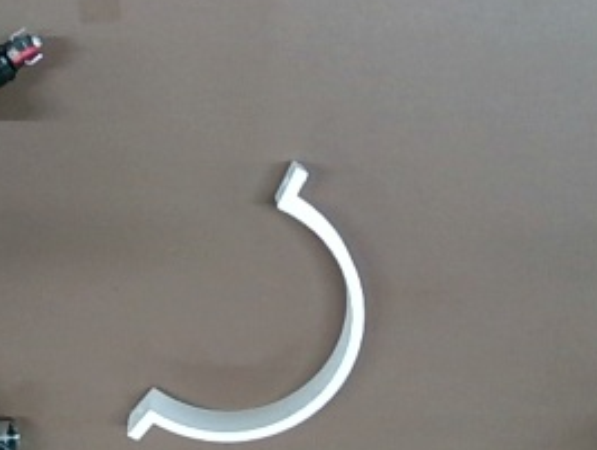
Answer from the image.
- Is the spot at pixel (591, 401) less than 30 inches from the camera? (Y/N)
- Y
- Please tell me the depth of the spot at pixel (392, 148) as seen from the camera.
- 20.1 inches
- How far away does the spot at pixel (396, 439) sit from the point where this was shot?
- 22.1 inches
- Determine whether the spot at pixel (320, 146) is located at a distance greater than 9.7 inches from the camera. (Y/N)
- Y
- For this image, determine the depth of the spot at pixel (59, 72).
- 18.9 inches
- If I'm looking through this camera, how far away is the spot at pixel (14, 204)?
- 19.6 inches
